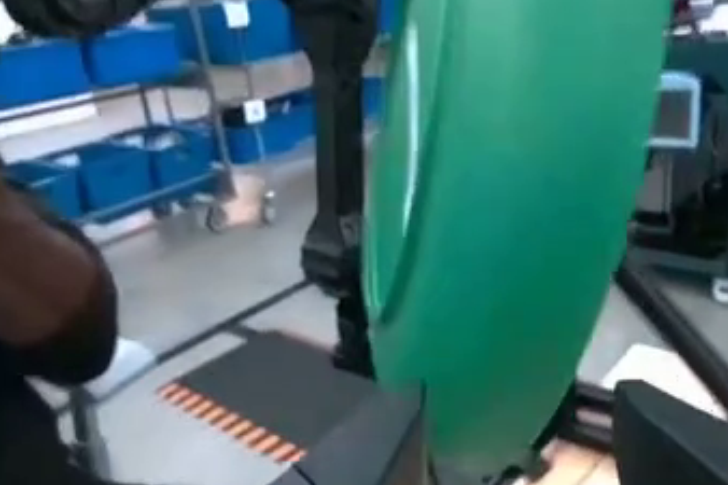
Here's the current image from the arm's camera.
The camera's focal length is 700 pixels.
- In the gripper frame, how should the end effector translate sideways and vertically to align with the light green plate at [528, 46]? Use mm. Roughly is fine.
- left by 1 millimeter / up by 53 millimeters
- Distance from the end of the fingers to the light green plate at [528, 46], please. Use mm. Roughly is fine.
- roughly 53 millimeters
